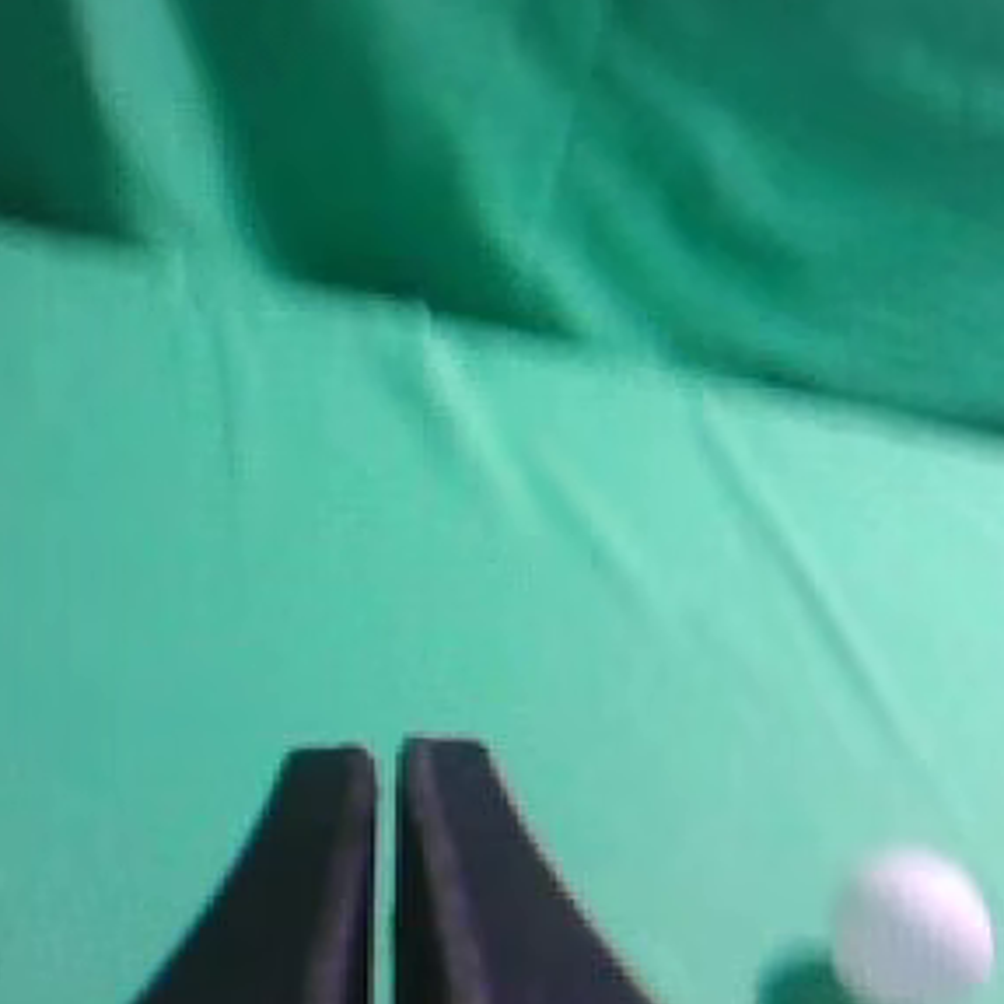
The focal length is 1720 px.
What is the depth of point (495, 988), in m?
0.085
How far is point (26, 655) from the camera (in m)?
0.466
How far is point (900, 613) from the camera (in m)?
0.646
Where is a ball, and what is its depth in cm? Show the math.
Location: (914, 942)
Edge pixels: (834, 956), (988, 910)
Apparent span = sqrt((988 - 834)^2 + (956 - 910)^2) = 161 px
True span ≈ 3.9 cm
Depth = focal length * true span / apparent span = 1720 * 3.9 / 161 = 41.7 cm
